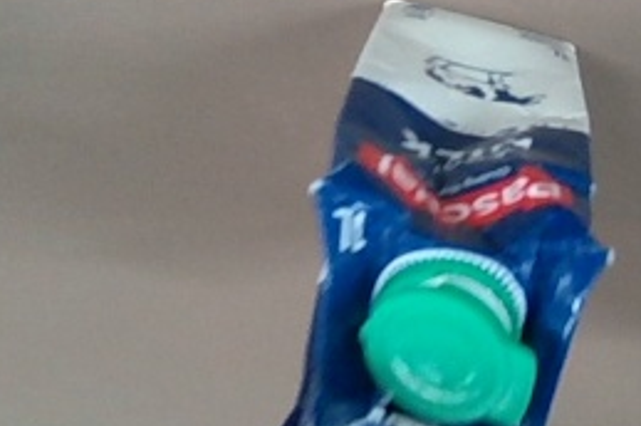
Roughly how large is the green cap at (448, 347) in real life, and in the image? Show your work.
Physical span ≈ 3.5 cm
Endpoints: (442, 424), (456, 251)
Span in the image = √((456 − 442)² + (424 − 251)²) = 174 px
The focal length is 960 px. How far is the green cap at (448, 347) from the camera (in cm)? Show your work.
Depth = focal length × physical span / span in the image = 960 × 3.5 / 174 = 19.3 cm
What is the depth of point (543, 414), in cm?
19.6
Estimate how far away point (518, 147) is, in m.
0.25
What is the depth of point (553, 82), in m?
0.31
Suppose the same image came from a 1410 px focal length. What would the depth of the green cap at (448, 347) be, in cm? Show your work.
Depth = focal length × physical span / span in the image = 1410 × 3.5 / 174 = 28.4 cm
